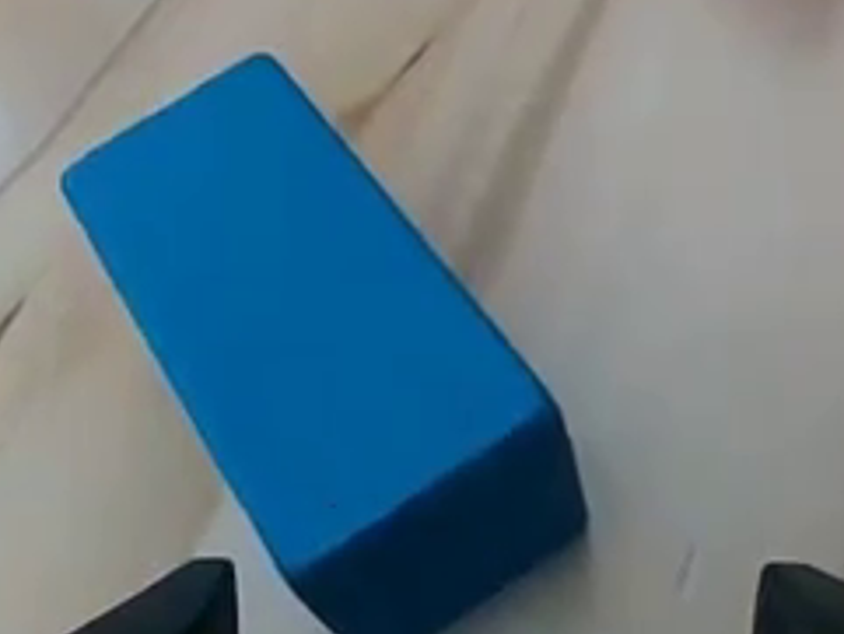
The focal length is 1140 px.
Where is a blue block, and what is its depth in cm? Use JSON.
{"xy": [327, 359], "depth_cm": 10.9}
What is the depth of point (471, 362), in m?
0.105
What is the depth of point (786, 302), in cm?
13.4
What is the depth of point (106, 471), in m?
0.145
